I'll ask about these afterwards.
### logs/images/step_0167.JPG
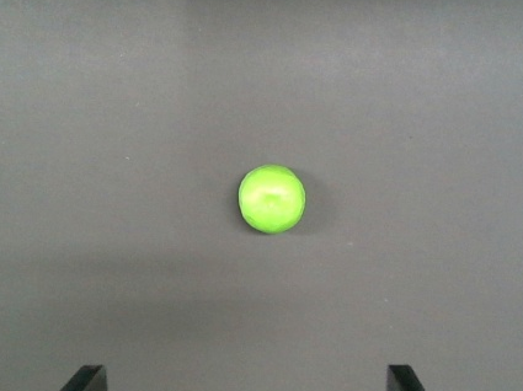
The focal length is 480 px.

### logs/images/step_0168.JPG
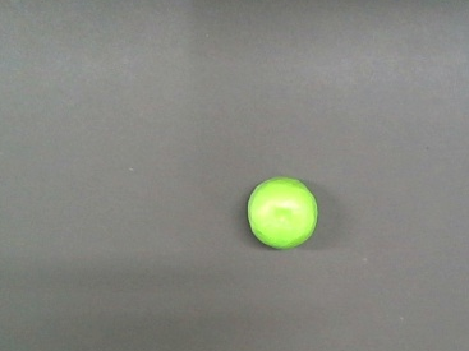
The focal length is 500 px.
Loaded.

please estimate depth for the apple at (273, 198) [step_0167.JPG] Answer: The range from the camera to the apple at (273, 198) is 51.7 cm.
